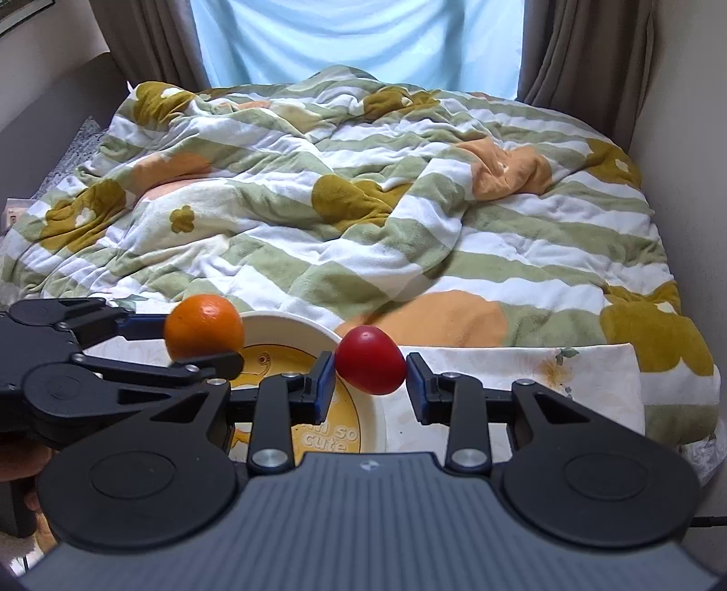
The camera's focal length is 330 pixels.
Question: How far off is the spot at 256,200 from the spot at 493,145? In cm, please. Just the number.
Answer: 53.8

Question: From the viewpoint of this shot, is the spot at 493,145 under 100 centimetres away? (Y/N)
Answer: Y

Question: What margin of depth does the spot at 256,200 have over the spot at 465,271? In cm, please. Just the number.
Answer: 9.8

